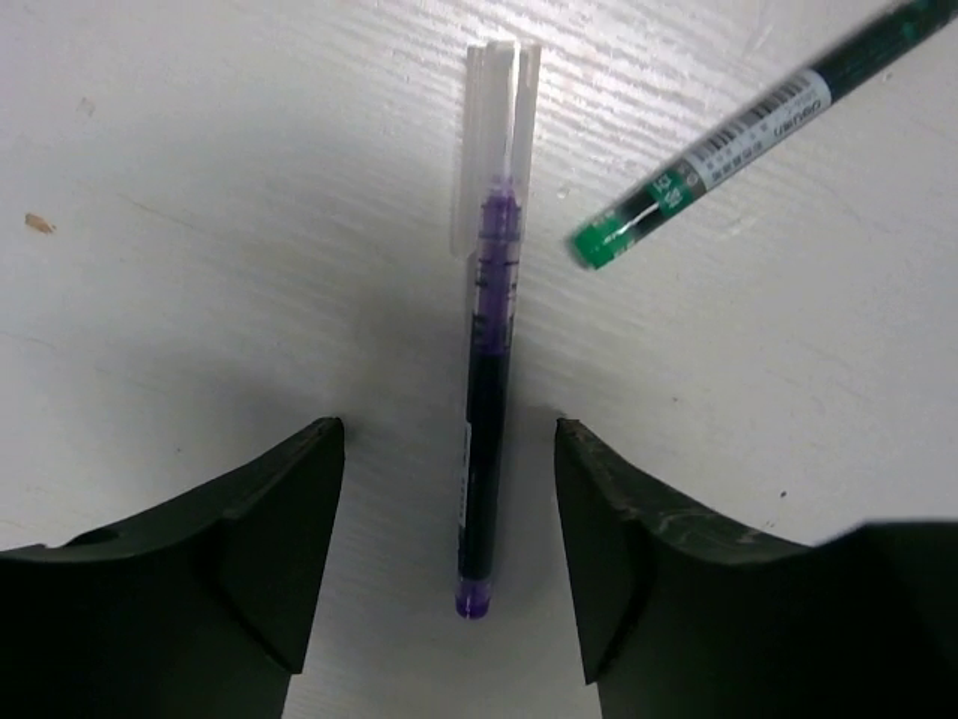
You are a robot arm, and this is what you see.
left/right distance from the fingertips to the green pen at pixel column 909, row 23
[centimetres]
9.5 cm to the right
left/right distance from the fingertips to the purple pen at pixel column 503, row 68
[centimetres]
1.3 cm to the right
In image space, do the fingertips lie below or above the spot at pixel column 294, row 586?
above
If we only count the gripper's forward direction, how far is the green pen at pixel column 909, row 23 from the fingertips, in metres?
about 0.049 m
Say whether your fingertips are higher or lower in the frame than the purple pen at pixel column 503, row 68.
lower
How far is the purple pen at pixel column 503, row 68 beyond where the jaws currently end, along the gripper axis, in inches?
about 1.8 in
